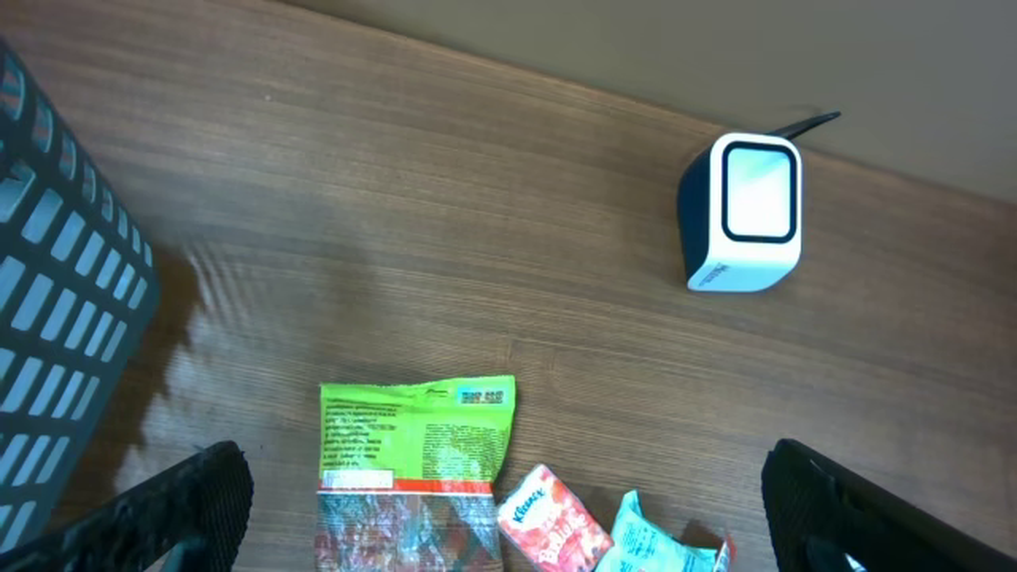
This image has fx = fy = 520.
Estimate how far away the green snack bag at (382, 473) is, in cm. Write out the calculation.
True size ~ 12.1 cm
Edges: (320, 473), (496, 473)
Size in the image = 496 - 320 = 176 px
Depth = focal length * true size / size in the image = 520 * 12.1 / 176 = 35.8 cm
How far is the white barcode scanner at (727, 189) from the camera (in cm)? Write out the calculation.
True size ~ 10.2 cm
Edges: (683, 177), (799, 210)
Size in the image = sqrt((799 - 683)**2 + (210 - 177)**2) = 121 px
Depth = focal length * true size / size in the image = 520 * 10.2 / 121 = 43.8 cm
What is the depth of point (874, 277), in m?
0.53
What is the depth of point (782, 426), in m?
0.45
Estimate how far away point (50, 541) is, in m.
0.06
